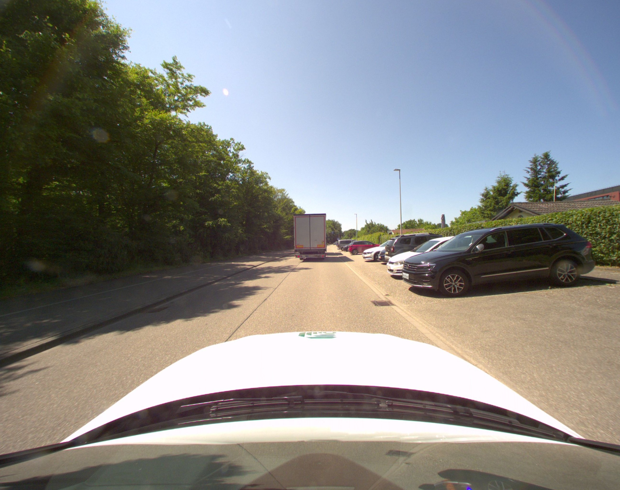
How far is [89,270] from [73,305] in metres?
5.86

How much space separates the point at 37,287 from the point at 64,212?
370 centimetres

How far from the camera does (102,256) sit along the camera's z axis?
10.5m

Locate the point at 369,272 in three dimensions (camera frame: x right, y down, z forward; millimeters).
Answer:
(2568, 1340, 10734)

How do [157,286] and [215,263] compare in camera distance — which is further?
[215,263]

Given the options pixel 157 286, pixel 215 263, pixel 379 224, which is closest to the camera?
pixel 157 286

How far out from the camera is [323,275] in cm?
1028

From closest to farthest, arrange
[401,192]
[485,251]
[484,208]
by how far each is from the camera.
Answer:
[485,251] → [401,192] → [484,208]

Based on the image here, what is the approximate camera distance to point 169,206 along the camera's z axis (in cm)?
1358

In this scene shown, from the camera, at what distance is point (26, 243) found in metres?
8.60

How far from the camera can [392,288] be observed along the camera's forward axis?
7.20 meters

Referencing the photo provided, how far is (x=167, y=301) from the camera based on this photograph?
6.94 meters

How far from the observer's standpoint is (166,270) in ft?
42.1

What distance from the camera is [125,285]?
8.57 metres

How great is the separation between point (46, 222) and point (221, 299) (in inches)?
309

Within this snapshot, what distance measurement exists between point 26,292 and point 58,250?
2.48 meters

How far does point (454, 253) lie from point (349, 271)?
5981 mm

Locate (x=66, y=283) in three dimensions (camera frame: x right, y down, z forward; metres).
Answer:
(-9.09, 1.44, 8.52)

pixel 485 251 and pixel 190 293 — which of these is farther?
pixel 190 293

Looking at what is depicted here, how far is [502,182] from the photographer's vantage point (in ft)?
118

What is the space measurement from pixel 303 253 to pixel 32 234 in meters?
15.7

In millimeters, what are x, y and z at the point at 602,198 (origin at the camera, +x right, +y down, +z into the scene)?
(17050, -2644, 13724)

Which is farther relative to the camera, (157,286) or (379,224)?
(379,224)
